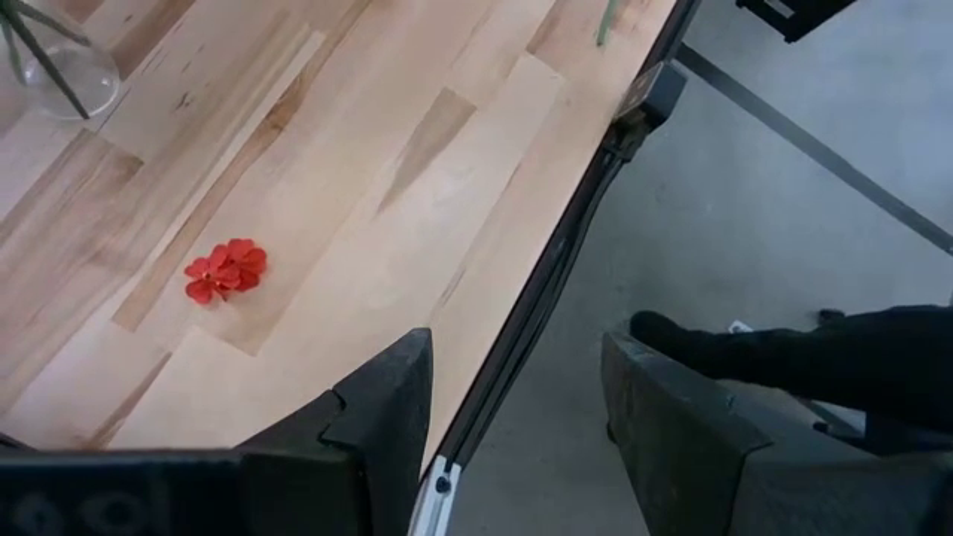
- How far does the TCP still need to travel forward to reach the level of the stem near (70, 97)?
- 241 millimetres forward.
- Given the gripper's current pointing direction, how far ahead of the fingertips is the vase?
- Estimated 255 millimetres.
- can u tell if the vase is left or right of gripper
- Going by the photo, left.
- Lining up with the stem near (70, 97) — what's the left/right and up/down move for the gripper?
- The offset is 284 millimetres to the left and 56 millimetres up.
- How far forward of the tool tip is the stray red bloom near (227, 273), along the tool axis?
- About 200 millimetres.
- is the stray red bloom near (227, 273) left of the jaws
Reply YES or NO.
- YES
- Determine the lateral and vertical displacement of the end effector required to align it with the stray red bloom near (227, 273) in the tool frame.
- To center the stray red bloom near (227, 273) on the tool axis, the gripper moves 177 millimetres to the left and 53 millimetres down.
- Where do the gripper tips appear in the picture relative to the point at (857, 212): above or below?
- In the picture, the gripper tips are below the point at (857, 212).
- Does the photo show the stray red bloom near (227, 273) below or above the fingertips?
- The stray red bloom near (227, 273) appears above the fingertips in the photo.
